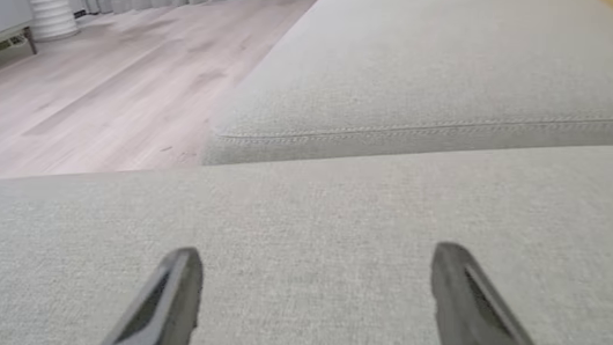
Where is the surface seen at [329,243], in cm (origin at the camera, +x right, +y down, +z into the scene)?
(1.2, 3.9, 30.8)

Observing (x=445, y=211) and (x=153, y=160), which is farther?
(x=153, y=160)

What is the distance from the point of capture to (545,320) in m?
0.237

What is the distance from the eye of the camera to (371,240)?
307 mm

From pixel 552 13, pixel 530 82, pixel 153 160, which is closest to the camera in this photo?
pixel 530 82

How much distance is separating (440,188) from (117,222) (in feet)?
0.687

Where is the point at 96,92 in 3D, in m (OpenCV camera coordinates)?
(-0.790, -0.300, 2.178)

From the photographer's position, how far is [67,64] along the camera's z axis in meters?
2.701

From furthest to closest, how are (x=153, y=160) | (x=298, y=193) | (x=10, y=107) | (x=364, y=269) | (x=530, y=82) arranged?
(x=10, y=107), (x=153, y=160), (x=530, y=82), (x=298, y=193), (x=364, y=269)

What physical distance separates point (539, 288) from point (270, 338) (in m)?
0.124

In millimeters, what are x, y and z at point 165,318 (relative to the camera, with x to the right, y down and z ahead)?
(-22, 23, 89)

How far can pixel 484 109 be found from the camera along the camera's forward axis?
585 mm

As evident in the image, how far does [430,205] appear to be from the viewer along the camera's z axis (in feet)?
1.105

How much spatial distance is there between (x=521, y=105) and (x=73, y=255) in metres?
0.444

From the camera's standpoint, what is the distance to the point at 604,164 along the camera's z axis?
0.376 metres

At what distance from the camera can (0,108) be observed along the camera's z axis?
7.148 ft

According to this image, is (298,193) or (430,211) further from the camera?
(298,193)

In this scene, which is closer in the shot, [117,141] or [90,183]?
[90,183]

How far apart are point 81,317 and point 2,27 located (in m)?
2.929

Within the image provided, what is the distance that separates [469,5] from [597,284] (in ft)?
2.370

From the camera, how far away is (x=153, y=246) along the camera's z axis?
33.2 centimetres

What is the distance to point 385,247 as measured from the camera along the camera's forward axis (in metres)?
0.299

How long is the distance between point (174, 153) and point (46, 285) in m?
1.235
